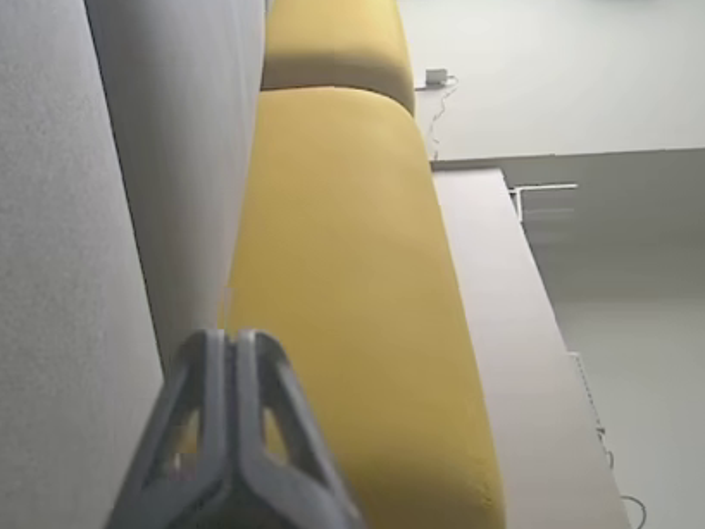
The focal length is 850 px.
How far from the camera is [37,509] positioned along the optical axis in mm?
313

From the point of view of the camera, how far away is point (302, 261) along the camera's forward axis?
1.17 metres

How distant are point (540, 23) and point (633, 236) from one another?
3.175 feet

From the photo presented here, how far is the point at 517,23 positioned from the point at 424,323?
2.03 meters

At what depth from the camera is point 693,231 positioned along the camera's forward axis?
2231mm

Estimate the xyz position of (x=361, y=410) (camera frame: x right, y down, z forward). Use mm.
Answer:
(7, 161, 952)

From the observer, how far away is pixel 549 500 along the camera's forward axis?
1.26m

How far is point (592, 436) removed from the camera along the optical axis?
4.496 ft

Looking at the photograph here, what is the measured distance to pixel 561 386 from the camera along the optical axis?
1.47 meters

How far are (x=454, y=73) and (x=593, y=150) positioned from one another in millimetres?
585

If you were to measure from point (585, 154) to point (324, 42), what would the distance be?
2.300 ft

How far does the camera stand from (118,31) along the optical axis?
2.077 ft

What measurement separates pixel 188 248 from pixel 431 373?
0.36 metres

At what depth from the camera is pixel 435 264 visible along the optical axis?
4.070 ft

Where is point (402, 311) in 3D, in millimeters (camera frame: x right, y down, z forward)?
(61, 59, 1105)

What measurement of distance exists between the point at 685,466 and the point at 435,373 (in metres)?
0.83

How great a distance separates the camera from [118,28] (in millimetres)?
632

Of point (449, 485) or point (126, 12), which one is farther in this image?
point (449, 485)

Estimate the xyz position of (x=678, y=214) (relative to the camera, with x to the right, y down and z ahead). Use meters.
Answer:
(0.788, -0.126, 2.202)
